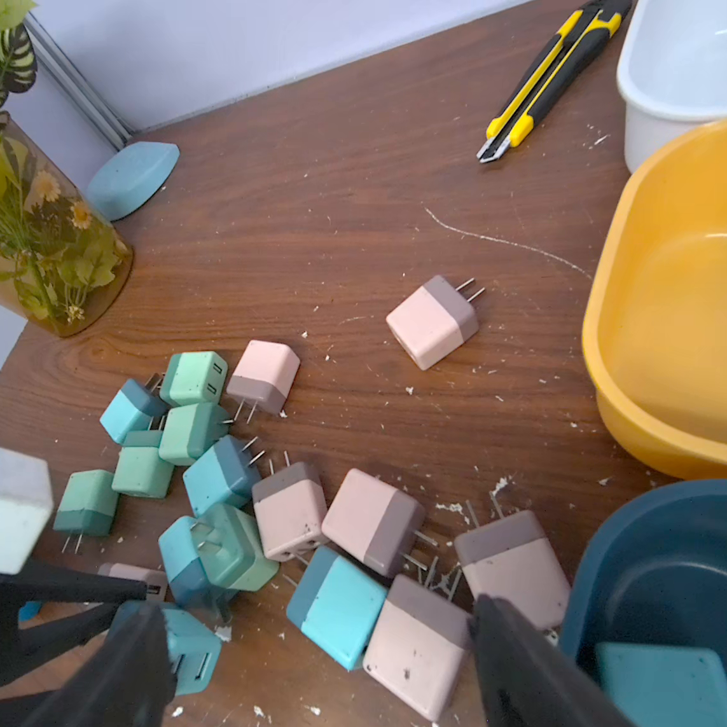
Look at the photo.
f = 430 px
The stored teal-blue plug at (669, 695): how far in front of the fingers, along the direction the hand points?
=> 0.034 m
